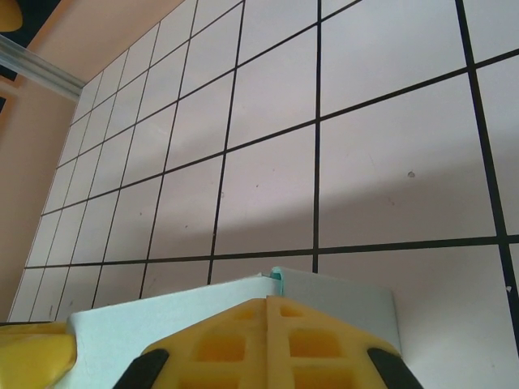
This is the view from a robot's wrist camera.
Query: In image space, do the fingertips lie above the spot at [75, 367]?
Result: yes
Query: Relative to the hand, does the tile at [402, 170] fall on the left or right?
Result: right
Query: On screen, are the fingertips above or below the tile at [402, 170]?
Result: below
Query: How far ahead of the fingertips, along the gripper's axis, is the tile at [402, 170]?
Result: 10.9 centimetres
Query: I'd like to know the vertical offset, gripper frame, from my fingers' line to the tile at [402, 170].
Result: up by 0.2 centimetres
